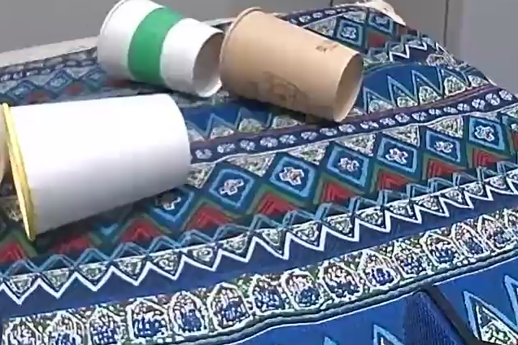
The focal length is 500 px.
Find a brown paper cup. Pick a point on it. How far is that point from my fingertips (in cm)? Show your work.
Where the fingertips would meet: at (199, 290), depth: about 12.9 cm
Brown paper cup: at (272, 60), depth: about 33.2 cm
Forward = object depth - fingertip depth = 33.2 - 12.9 = 20.3 cm
Right of the fingertips: about 5.1 cm
Down from the fingertips: about -9.8 cm
Distance = sqrt(forward^2 + right^2 + down^2) = sqrt(20.3^2 + 5.1^2 + (-9.8)^2) = 23.1 cm
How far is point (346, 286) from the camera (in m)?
0.214
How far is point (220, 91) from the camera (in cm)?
40.0
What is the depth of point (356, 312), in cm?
20.0
